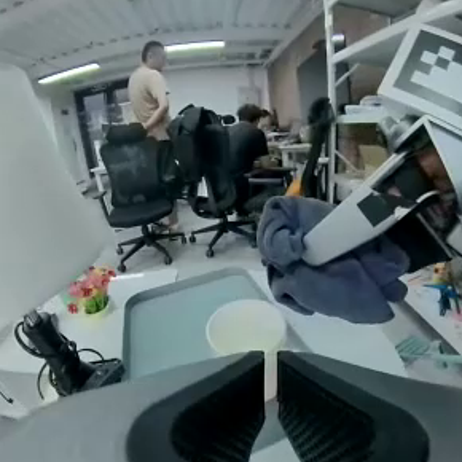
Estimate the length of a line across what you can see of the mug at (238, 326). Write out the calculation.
Real size ≈ 8.1 cm
Opposite edges: (206, 328), (285, 325)
Size in the image = √((285 − 206)² + (328 − 325)²) = 79 px
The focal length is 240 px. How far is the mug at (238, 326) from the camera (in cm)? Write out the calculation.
Depth = focal length × real size / size in the image = 240 × 8.1 / 79 = 24.6 cm
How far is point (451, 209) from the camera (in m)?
0.129
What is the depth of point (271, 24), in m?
3.233
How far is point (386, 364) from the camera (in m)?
0.267
